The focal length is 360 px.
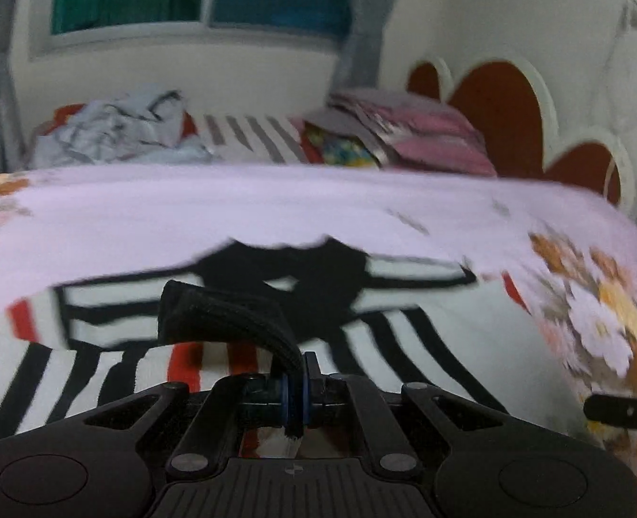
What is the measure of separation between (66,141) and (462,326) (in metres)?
1.145

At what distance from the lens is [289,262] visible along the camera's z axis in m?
0.305

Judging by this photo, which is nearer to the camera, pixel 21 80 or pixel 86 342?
pixel 86 342

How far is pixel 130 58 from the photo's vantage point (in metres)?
1.292

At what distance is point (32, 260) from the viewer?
0.783ft

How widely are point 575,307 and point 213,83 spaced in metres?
1.680

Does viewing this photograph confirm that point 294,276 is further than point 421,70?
No

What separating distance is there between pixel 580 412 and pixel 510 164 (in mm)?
1310

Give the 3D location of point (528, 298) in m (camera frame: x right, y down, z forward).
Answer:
(0.238, 0.042, 0.351)

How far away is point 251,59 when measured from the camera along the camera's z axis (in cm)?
152.8

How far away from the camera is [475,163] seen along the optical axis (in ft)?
3.426

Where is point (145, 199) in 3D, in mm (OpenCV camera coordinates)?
(-184, -66, 347)

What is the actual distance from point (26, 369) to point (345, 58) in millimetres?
1906

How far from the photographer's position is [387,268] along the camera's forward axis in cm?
32.9

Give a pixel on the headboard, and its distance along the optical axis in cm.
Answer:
[499, 107], 128.5 cm

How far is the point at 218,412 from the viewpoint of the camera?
0.256 ft

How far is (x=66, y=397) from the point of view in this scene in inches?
6.19

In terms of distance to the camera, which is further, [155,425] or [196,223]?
[196,223]
